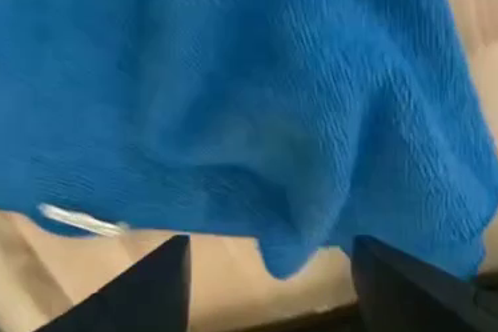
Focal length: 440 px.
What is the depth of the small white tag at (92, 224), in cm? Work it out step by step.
True size ≈ 3.6 cm
Edge pixels: (40, 211), (123, 232)
Size in pixels = √((123 - 40)² + (232 - 211)²) = 86 px
Distance from the camera = focal length · true size / size in pixels = 440 · 3.6 / 86 = 18.4 cm
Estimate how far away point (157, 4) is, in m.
0.135
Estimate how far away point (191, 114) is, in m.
0.147
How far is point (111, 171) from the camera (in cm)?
16.6
